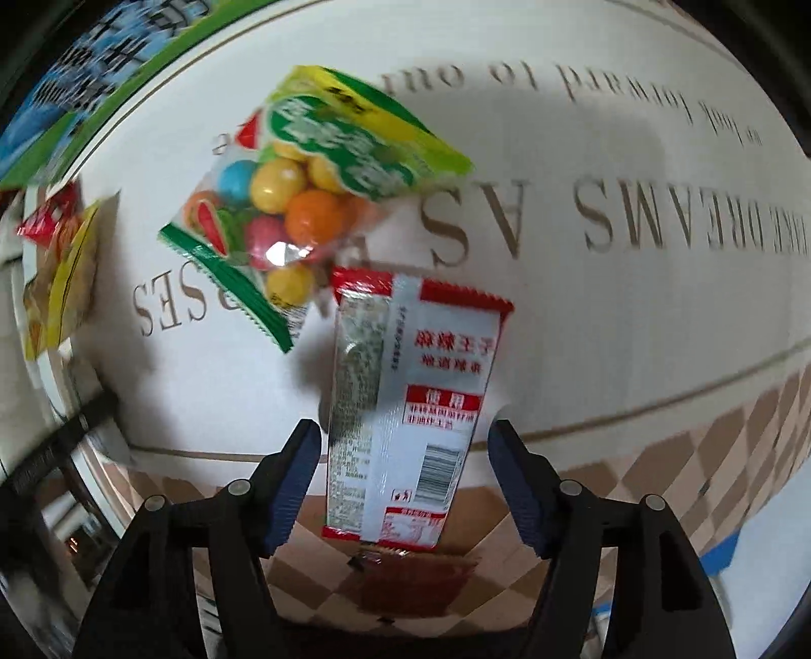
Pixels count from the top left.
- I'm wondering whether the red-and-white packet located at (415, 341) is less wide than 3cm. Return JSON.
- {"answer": false}
